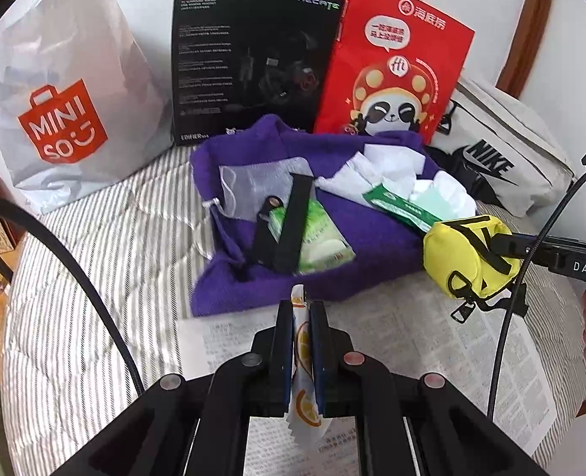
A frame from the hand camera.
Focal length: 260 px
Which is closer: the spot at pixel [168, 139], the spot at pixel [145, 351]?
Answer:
The spot at pixel [145, 351].
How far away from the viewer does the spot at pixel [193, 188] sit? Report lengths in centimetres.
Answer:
Approx. 28.9 centimeters.
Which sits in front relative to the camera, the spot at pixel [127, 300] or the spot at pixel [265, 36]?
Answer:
The spot at pixel [127, 300].
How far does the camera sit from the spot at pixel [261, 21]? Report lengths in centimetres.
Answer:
Approx. 22.9 centimeters.
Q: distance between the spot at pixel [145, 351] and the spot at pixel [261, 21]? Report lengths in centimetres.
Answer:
Approx. 36.0 centimeters.
